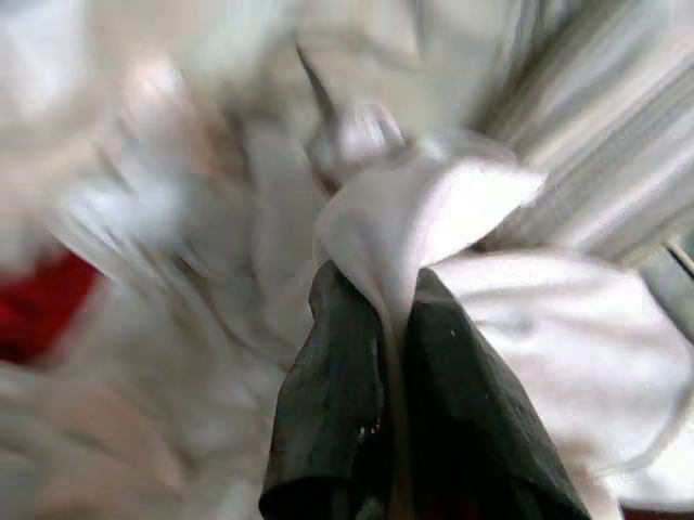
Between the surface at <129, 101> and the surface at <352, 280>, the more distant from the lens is the surface at <129, 101>.
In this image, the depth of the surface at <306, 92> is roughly 20.3 centimetres.
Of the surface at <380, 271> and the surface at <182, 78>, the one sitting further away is the surface at <182, 78>.
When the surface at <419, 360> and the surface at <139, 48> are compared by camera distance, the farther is the surface at <139, 48>.
